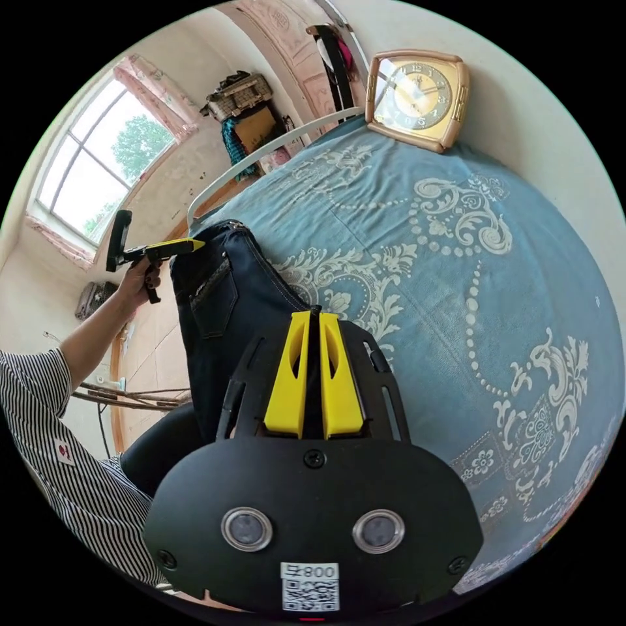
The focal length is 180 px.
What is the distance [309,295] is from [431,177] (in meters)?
0.417

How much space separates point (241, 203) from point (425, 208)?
58.1 cm

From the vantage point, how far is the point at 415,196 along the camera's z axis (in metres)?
0.309

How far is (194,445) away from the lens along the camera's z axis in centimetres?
28.6

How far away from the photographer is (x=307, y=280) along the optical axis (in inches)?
13.21

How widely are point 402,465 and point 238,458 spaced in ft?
0.164

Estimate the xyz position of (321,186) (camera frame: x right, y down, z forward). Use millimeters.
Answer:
(18, -361, 422)

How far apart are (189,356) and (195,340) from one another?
37 mm

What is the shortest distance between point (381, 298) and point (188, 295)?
431mm

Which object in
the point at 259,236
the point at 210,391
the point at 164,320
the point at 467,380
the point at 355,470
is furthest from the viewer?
the point at 164,320

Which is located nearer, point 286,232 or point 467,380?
point 467,380

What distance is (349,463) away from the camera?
0.142 ft

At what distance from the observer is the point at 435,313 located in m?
0.237

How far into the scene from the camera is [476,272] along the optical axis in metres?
0.224

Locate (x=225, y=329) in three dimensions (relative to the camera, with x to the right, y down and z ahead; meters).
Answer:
(-0.173, 0.021, 0.330)

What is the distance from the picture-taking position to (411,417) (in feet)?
0.675

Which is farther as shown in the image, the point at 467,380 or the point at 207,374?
the point at 207,374

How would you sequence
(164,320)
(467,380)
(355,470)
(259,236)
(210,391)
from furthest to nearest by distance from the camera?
1. (164,320)
2. (259,236)
3. (210,391)
4. (467,380)
5. (355,470)

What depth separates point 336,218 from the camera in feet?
1.189

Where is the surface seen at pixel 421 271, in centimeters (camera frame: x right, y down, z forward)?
(17.3, -7.7, 26.3)

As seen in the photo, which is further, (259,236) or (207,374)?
(259,236)

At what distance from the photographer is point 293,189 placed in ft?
1.516

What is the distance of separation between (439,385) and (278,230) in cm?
45.4
